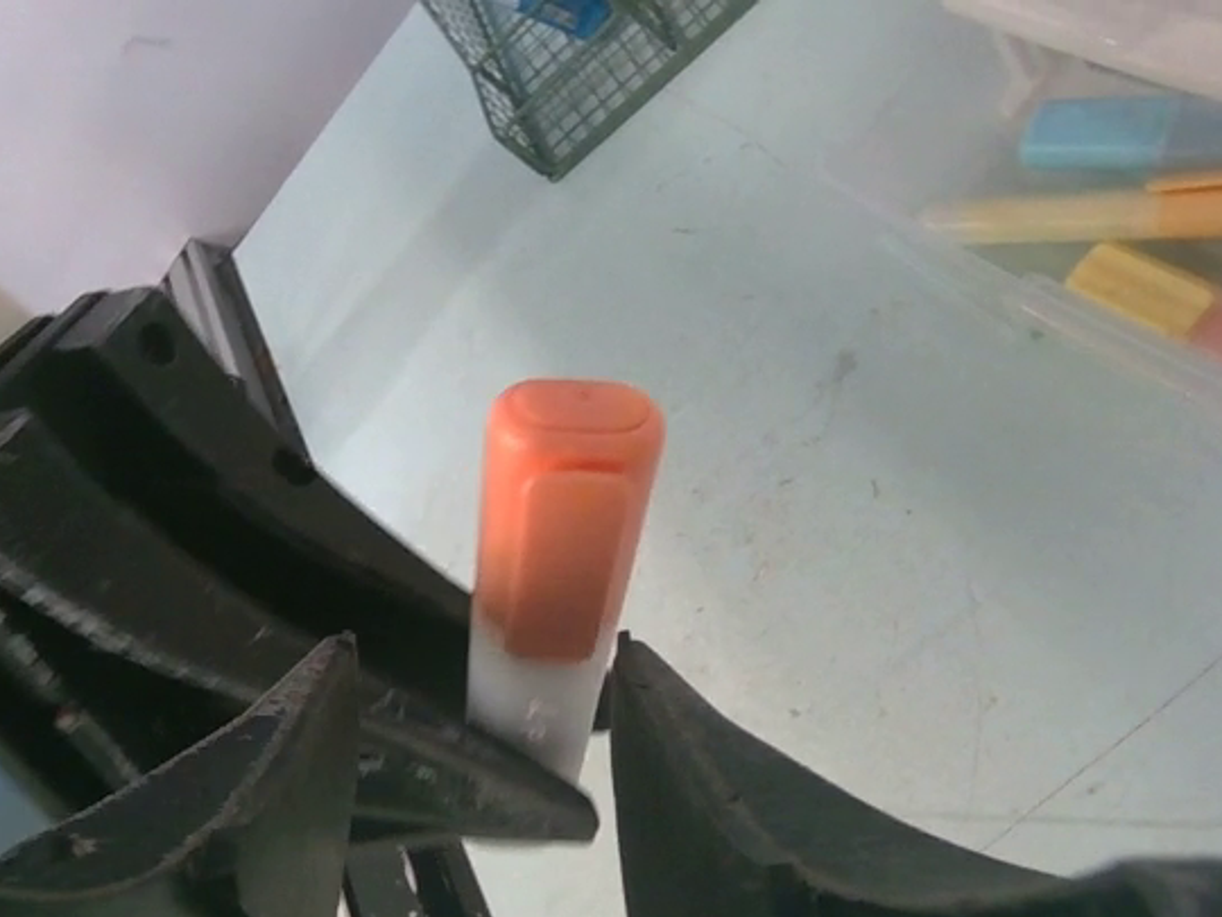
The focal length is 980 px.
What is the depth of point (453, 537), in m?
0.522
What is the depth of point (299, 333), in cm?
69.4
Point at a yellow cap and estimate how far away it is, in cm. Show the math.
Location: (1137, 284)
Edges: (1081, 260), (1202, 316)
Apparent size = √((1202 - 1081)² + (316 - 260)²) = 133 px
Real size ≈ 4.2 cm
Distance from the camera = focal length · real size / apparent size = 980 · 4.2 / 133 = 30.9 cm
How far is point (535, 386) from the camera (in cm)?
13.1
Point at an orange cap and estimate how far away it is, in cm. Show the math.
Location: (575, 431)
Edges: (482, 513), (642, 527)
Apparent size = √((642 - 482)² + (527 - 513)²) = 161 px
Real size ≈ 2.2 cm
Distance from the camera = focal length · real size / apparent size = 980 · 2.2 / 161 = 13.4 cm
